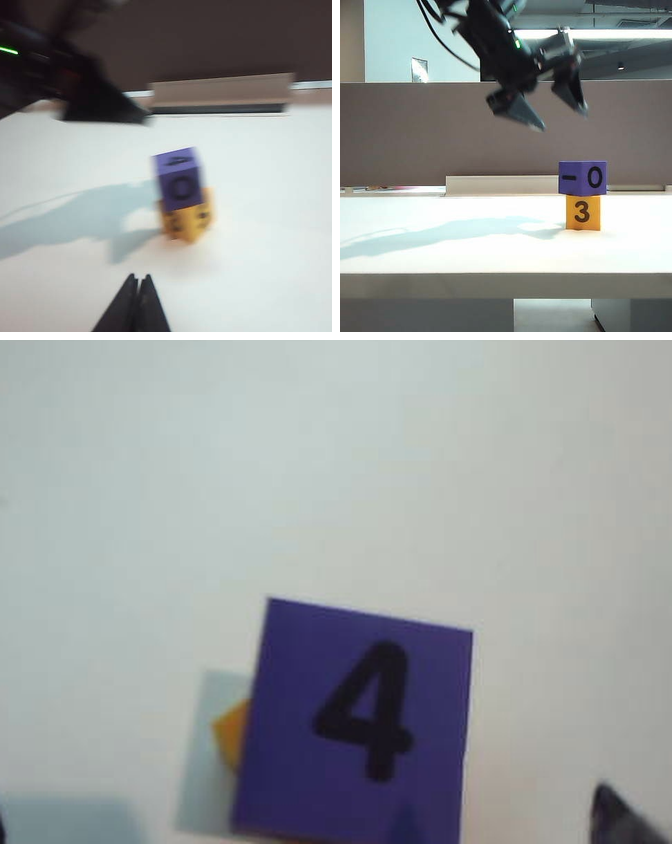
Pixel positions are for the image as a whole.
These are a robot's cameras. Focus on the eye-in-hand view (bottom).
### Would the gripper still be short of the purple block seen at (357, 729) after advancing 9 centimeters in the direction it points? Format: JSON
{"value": false}

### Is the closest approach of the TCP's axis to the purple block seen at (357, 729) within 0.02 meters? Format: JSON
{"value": false}

